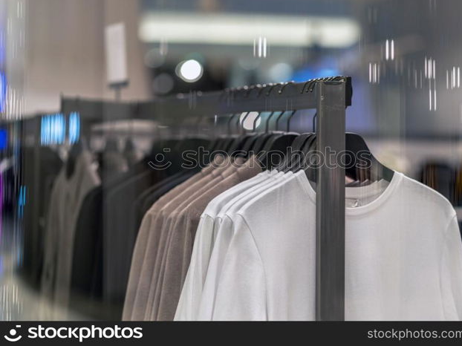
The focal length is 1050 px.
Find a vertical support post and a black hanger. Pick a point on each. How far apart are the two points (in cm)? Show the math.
Vertical support post: pixel (330, 201), depth: about 219.5 cm
Black hanger: pixel (364, 161), depth: about 229.1 cm
Offset across the image: about 11.6 cm
Depth offset = 229.1 - 219.5 = 9.6 cm
Distance = sqrt(offset across the image^2 + depth offset^2) = sqrt(11.6^2 + 9.6^2) = 15.1 cm
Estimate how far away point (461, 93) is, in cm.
246.4
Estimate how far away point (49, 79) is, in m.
2.501
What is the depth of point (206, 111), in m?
2.590
